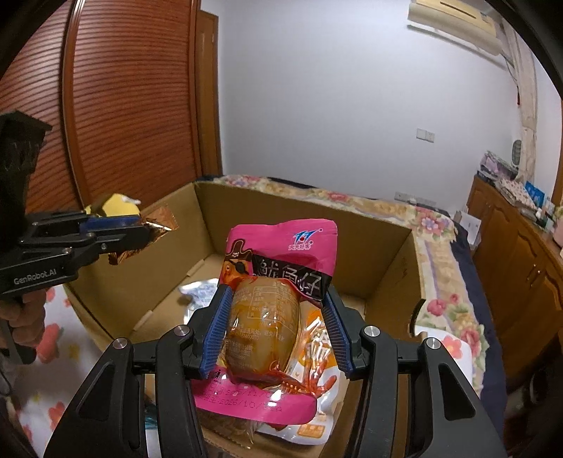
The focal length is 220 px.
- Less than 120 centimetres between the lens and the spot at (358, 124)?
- No
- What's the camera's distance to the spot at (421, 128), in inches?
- 53.0 inches
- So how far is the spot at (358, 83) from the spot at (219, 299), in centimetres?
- 191.7 centimetres
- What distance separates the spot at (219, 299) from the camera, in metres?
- 0.096 metres
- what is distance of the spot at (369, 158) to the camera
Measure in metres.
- 1.686 metres
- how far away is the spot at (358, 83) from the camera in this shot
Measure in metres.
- 1.369 metres
